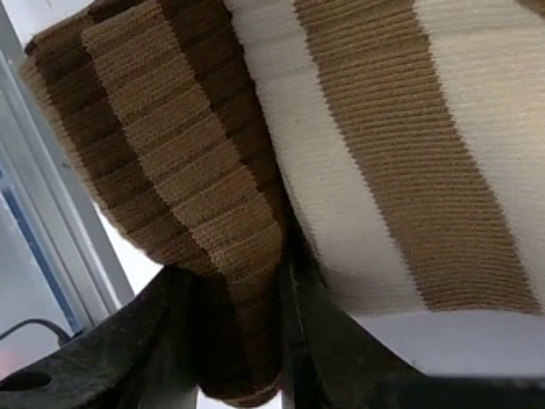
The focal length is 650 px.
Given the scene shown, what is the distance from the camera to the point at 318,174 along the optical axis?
0.392 feet

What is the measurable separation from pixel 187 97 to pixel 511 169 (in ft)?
0.187

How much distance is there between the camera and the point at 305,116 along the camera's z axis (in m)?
0.116

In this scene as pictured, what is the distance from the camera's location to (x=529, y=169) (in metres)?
0.091

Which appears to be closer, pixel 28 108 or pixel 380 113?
pixel 380 113

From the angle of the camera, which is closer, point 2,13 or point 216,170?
point 216,170

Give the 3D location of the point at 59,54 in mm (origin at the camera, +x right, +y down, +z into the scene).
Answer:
(-38, -27, 113)

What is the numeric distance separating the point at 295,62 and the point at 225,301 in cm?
4.8

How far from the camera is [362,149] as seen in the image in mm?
111

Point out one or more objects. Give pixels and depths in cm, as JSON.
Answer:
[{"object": "brown sock", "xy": [465, 71], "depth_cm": 9.1}]

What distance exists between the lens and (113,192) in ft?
0.395

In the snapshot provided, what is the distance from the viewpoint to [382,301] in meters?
0.125

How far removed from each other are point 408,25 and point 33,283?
294 mm

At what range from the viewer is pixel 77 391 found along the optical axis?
0.070 m

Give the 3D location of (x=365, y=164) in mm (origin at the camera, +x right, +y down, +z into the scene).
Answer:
(16, -7, 112)

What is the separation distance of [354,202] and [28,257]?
0.245m

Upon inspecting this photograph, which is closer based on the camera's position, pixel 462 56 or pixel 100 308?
pixel 462 56

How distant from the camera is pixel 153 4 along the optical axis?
112 millimetres
